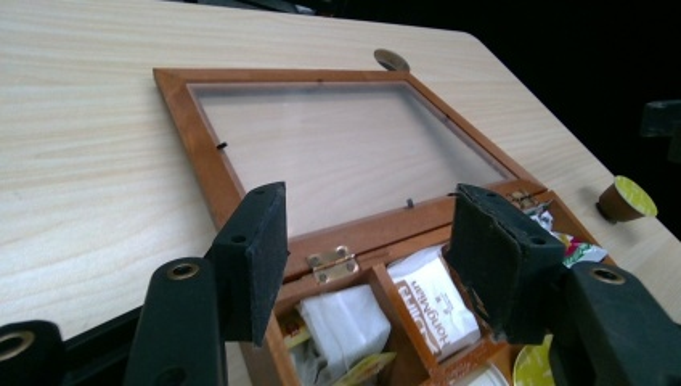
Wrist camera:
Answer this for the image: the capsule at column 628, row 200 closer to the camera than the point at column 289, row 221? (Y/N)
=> N
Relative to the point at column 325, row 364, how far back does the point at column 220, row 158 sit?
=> 0.057 metres
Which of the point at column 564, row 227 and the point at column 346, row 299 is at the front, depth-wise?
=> the point at column 346, row 299
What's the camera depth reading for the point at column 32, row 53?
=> 0.238 metres
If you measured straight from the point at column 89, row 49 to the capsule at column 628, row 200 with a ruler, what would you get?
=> 0.521 metres
